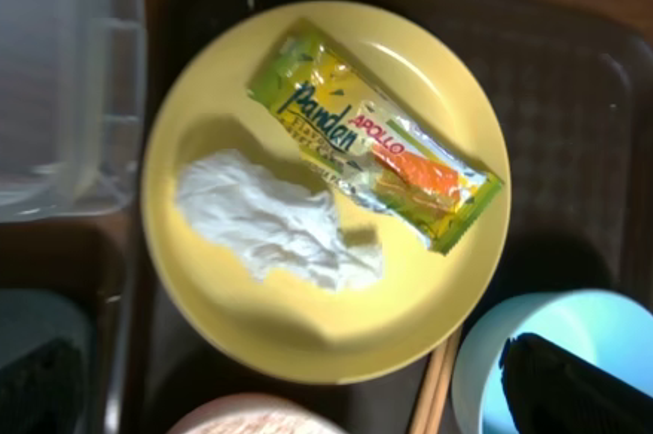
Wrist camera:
width of the round yellow plate: 185 millimeters
depth of the round yellow plate: 250 millimeters
the white bowl at pixel (595, 323) camera distance: 268 millimeters
